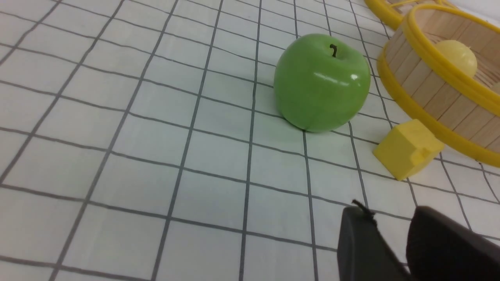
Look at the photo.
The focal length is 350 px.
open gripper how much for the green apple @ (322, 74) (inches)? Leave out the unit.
3.0
